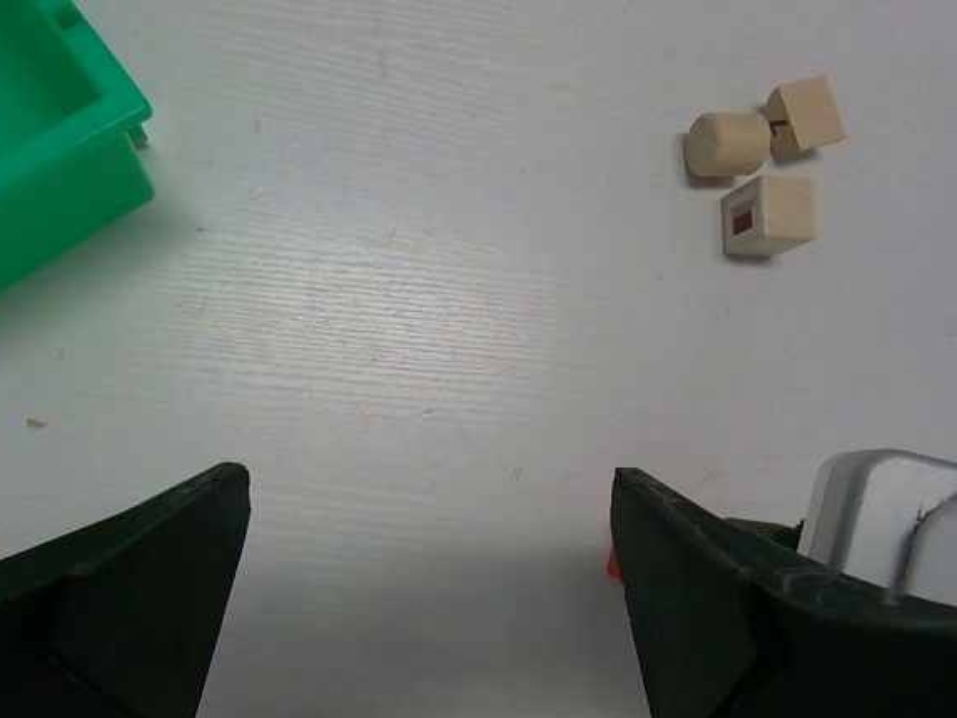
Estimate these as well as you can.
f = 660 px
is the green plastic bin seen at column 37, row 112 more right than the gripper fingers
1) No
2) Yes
1) No
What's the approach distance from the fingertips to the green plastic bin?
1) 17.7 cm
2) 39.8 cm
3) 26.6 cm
1) 17.7 cm
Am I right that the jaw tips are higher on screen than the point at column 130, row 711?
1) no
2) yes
2) yes
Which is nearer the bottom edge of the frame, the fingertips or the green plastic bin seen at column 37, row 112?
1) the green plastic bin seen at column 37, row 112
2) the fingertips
2) the fingertips
